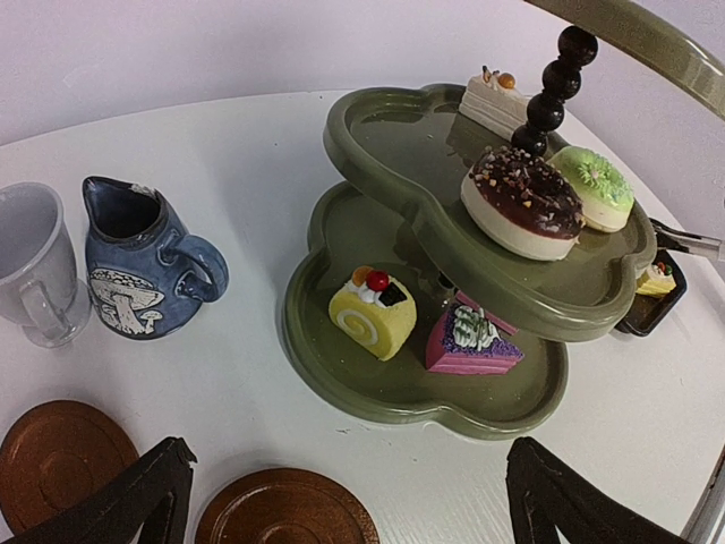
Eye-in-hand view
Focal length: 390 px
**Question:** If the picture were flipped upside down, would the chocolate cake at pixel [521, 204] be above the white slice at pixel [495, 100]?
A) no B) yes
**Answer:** B

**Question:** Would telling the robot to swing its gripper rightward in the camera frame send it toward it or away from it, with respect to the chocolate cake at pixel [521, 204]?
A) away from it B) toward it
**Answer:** B

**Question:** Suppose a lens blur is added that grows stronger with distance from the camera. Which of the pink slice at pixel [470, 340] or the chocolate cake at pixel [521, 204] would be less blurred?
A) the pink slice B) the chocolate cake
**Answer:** B

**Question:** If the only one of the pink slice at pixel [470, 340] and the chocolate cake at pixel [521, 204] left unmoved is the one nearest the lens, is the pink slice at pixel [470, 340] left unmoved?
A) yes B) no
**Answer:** B

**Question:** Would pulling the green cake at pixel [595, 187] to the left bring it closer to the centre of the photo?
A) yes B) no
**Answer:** A

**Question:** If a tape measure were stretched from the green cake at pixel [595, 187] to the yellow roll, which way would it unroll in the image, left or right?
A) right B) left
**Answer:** B

